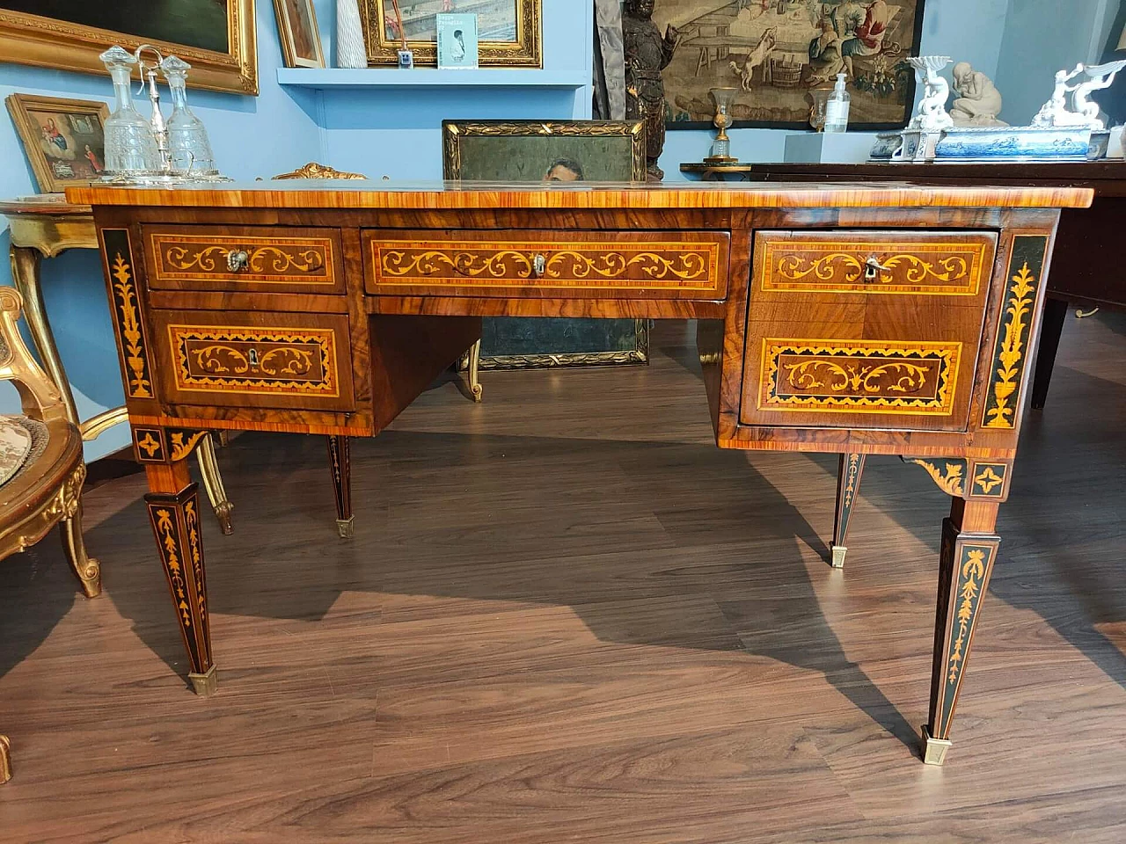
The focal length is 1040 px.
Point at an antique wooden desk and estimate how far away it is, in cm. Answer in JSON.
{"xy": [698, 253], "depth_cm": 132.7}
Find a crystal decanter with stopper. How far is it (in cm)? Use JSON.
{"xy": [127, 124], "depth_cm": 197.8}
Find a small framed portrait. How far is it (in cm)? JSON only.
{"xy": [552, 172], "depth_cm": 340.8}
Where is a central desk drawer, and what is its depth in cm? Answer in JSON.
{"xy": [550, 264], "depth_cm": 135.5}
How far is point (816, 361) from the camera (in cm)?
135.6
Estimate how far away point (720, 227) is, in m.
1.312
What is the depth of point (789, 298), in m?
1.330
